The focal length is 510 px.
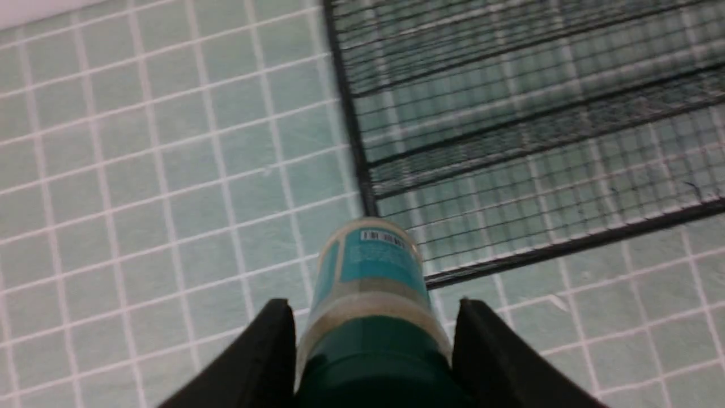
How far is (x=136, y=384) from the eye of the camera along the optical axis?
39.6cm

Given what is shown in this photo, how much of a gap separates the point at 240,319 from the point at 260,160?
0.414 ft

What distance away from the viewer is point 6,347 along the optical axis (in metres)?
0.405

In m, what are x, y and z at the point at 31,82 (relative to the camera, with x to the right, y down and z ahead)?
(-0.279, -0.107, 0.430)

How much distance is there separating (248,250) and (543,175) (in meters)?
0.238

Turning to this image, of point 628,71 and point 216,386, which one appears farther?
point 628,71

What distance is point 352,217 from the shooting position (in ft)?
1.318

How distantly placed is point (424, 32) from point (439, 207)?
0.472 feet

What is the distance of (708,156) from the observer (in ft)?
1.340

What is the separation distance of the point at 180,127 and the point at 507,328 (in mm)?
375

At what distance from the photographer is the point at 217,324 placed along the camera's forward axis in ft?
1.305

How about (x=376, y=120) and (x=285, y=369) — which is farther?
(x=376, y=120)

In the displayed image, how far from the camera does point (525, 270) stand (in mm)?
391

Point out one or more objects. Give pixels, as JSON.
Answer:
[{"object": "bottle", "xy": [368, 283]}]

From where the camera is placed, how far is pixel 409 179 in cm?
40.2

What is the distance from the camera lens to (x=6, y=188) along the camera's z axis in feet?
1.379

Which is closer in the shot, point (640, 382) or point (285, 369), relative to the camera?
point (285, 369)

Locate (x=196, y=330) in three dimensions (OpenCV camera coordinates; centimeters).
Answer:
(-13.0, 9.3, 39.8)
